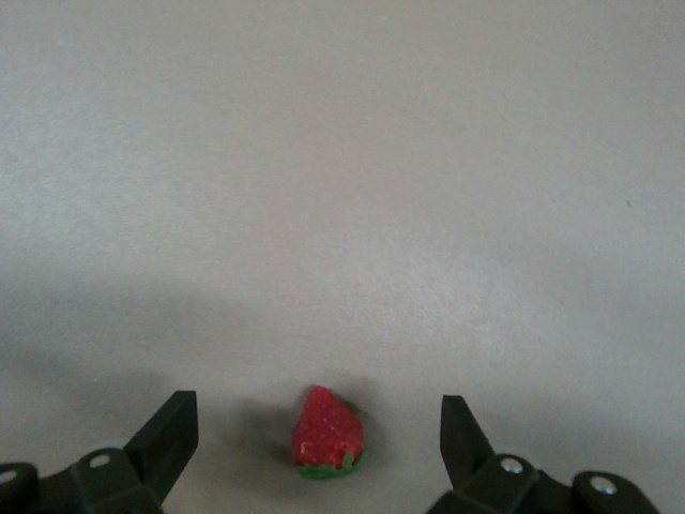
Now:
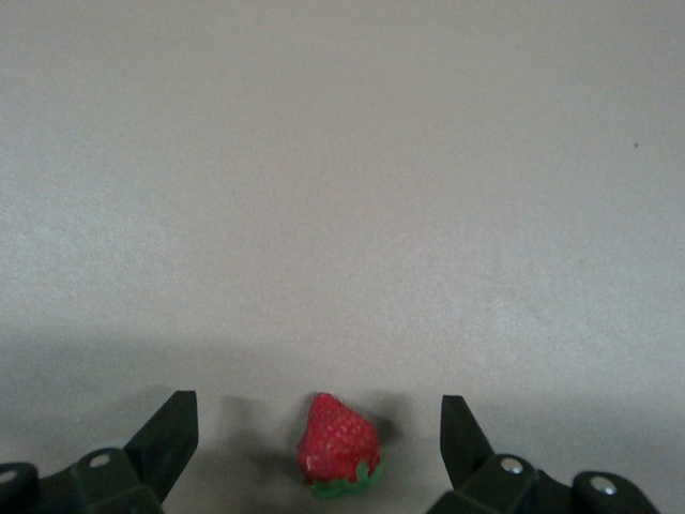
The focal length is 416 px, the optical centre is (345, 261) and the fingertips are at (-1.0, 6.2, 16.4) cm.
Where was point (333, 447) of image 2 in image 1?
[326, 438]
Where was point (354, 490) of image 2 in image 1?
[338, 475]
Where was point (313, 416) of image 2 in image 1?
[309, 406]
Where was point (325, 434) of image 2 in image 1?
[320, 425]
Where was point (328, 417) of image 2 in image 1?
[323, 409]
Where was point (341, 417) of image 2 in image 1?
[335, 411]
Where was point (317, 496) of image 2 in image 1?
[305, 476]
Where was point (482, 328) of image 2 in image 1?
[473, 331]
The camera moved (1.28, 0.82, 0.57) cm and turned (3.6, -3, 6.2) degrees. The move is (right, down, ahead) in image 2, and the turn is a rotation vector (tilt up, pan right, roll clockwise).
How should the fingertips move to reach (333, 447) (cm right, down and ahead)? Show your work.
Same point in image 1: (326, 438)
Lens distortion: small
Corrected for the turn = (326, 438) rotated by (-3.6, 3, -6.2) degrees = (369, 470)
Parallax in x = 369 - 333 = 36 px
Pixels from centre = 369 - 345 = 24 px
Depth = (focal length * move right - pixels from centre * move ahead) / parallax = (416 * 1.28 - 24 * 0.57) / 36 = (532.48 - 13.68) / 36 = 518.8 / 36 = 14.4 cm
Right of the camera = (x - centre x) * depth / focal length = (333 - 345) * 14.4 / 416 = -0.4 cm
Down from the camera = (y - centre y) * depth / focal length = (447 - 261) * 14.4 / 416 = 6.4 cm
Offset = (right, down, depth) - fingertips = (-0.4, 6.4, 14.4) - (-1.0, 6.2, 16.4) = (0.6, 0.2, -2.0) cm
Would closing now pinch that exact spot? yes
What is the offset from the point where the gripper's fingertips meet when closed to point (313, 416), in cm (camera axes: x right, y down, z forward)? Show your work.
Same point in image 1: (309, 406)
Lens distortion: small
Corrected for the turn = (309, 406) rotated by (-3.6, 3, -6.2) degrees = (348, 438)
Parallax in x = 348 - 313 = 35 px
Pixels from centre = 348 - 345 = 3 px
Depth = (focal length * move right - pixels from centre * move ahead) / parallax = (416 * 1.28 - 3 * 0.57) / 35 = (532.48 - 1.71) / 35 = 530.77 / 35 = 15.2 cm
Right of the camera = (x - centre x) * depth / focal length = (313 - 345) * 15.2 / 416 = -1.2 cm
Down from the camera = (y - centre y) * depth / focal length = (416 - 261) * 15.2 / 416 = 5.7 cm
Offset = (right, down, depth) - fingertips = (-1.2, 5.7, 15.2) - (-1.0, 6.2, 16.4) = (-0.2, -0.5, -1.2) cm
Would closing now pinch that exact spot? yes
